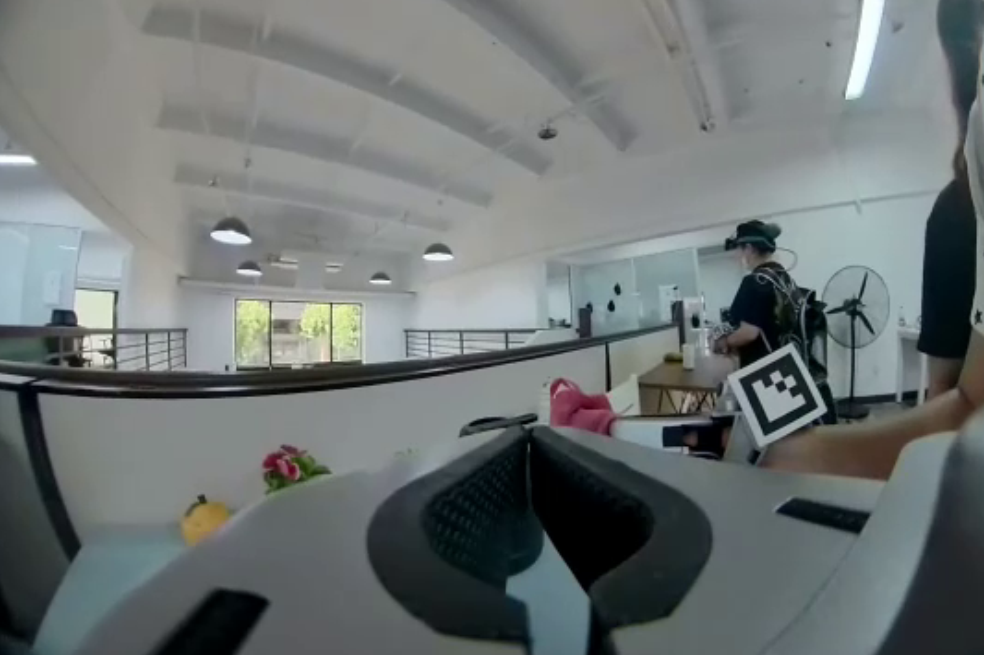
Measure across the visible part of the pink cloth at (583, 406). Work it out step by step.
Physical span ≈ 6.8 cm
Edges: (551, 400), (613, 412)
Span in the image = sqrt((613 - 551)^2 + (412 - 400)^2) = 63 px
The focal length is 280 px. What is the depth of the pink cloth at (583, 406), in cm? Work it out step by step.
Distance = focal length * physical span / span in the image = 280 * 6.8 / 63 = 30.2 cm
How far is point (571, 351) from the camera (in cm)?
109.9
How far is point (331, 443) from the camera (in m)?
0.445
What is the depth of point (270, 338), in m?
4.170
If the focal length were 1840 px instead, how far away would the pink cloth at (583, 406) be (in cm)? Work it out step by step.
Distance = focal length * physical span / span in the image = 1840 * 6.8 / 63 = 198.6 cm
